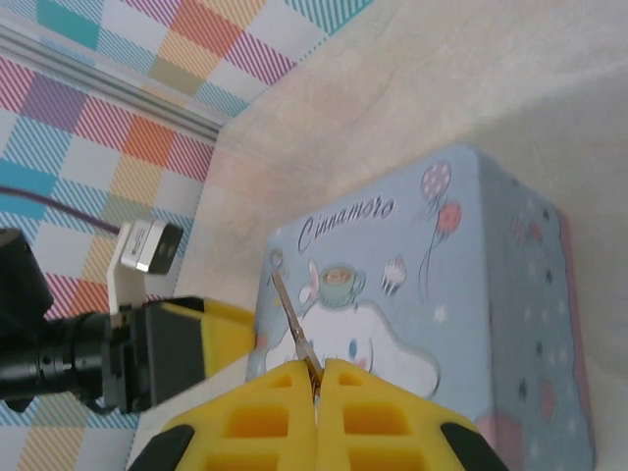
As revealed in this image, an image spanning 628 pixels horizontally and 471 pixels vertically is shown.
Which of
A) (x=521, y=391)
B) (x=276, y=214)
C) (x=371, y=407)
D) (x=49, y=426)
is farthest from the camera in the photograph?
(x=49, y=426)

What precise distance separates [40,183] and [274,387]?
79.7cm

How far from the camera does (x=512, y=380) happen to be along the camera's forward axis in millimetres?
127

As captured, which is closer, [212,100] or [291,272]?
[291,272]

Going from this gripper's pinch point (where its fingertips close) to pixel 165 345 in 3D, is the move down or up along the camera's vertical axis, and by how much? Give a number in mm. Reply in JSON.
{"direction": "down", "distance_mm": 30}

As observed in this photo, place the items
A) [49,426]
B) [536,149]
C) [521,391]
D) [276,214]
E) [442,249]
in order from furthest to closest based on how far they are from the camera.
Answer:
[49,426], [276,214], [536,149], [442,249], [521,391]

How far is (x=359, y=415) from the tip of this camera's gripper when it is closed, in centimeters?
2.3

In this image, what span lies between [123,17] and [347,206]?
56.8 cm

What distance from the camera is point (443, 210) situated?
0.155m

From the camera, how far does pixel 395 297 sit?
0.163 metres

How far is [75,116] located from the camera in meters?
0.736

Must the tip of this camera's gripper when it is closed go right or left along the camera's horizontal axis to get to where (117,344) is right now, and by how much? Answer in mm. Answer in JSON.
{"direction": "left", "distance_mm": 127}

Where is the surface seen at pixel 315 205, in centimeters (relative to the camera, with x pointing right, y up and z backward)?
(0.6, 3.2, -39.3)

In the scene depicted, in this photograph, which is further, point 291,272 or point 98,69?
point 98,69

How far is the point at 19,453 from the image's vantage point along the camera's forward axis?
2.149 ft

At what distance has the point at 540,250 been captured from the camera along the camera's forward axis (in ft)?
0.529

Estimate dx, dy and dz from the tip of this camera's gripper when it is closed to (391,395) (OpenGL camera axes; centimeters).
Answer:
(1.4, 0.5, 2.0)

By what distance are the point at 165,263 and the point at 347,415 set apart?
257 mm

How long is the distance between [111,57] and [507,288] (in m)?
0.778

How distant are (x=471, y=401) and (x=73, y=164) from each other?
81.0cm

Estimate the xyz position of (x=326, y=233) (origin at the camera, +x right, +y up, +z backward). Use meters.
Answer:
(0.010, 0.002, -0.221)

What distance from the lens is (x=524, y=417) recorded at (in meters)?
0.127

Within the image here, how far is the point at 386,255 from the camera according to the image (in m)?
0.175

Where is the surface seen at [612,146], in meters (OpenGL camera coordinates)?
(0.142, 0.042, -0.179)

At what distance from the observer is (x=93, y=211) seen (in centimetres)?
74.2

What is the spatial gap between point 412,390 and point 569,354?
0.071 m

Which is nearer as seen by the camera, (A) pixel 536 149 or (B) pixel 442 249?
(B) pixel 442 249
